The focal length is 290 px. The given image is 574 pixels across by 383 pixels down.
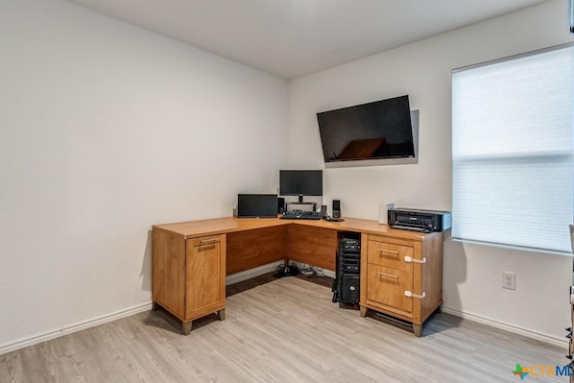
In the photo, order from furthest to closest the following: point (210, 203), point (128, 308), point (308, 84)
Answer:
1. point (308, 84)
2. point (210, 203)
3. point (128, 308)

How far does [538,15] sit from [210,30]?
254cm

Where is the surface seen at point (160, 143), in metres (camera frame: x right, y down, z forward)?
(-1.16, -0.44, 2.61)

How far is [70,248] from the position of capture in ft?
7.03

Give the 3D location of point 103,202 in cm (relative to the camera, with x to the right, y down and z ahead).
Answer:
(-147, 8, 229)

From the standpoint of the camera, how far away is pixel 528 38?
2099 millimetres

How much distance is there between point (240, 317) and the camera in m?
2.43

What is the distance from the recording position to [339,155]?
3.21 metres

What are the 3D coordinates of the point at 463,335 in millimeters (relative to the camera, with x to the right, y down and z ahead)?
(1328, 1084, 2173)

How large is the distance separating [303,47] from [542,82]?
6.43ft

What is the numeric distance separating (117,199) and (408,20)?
9.19 ft

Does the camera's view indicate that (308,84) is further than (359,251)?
Yes

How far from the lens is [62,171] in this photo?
2098 mm

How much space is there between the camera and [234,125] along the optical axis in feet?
10.5

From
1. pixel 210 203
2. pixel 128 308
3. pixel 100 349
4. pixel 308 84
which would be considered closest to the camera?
pixel 100 349

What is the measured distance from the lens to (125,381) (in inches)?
65.3

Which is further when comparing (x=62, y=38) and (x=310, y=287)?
(x=310, y=287)

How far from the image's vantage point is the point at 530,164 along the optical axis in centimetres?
212

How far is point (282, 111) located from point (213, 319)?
2.57 m

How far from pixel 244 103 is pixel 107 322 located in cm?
248

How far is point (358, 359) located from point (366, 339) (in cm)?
26

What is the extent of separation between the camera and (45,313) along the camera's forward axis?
6.75 feet

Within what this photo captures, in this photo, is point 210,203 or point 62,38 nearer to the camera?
point 62,38
